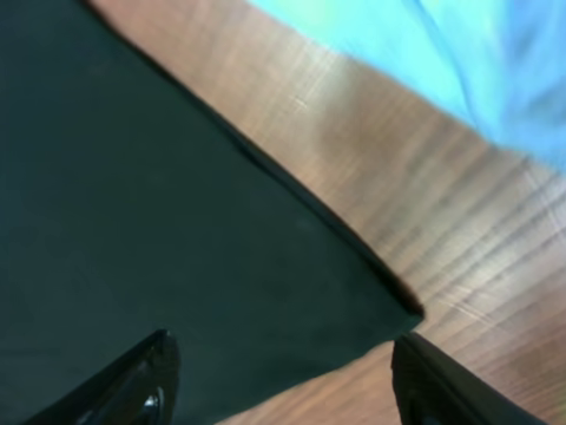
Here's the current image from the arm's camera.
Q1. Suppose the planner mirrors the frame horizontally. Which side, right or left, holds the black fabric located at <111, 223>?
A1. Right

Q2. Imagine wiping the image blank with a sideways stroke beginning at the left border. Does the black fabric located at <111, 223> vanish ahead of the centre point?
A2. Yes

